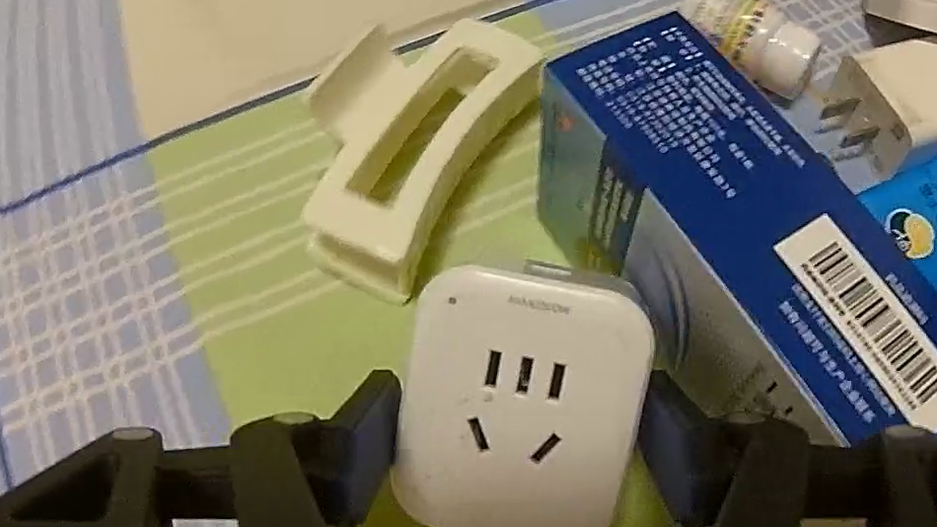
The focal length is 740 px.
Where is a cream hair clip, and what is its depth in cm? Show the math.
Pixel: (407, 154)
Edge pixels: (312, 82), (465, 179)
Size in pixels = √((465 − 312)² + (179 − 82)²) = 181 px
True size ≈ 4.9 cm
Depth = focal length × true size ÷ size in pixels = 740 × 4.9 ÷ 181 = 20.0 cm
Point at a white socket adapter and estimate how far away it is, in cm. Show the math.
Pixel: (526, 401)
Edge pixels: (403, 387), (638, 428)
Size in pixels = √((638 − 403)² + (428 − 387)²) = 239 px
True size ≈ 4.4 cm
Depth = focal length × true size ÷ size in pixels = 740 × 4.4 ÷ 239 = 13.6 cm
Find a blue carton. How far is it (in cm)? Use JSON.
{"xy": [748, 213], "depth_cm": 13.9}
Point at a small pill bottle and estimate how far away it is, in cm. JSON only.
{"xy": [753, 31], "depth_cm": 22.8}
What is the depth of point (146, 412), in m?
0.172
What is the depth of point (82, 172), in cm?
21.0
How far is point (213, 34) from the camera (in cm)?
24.3
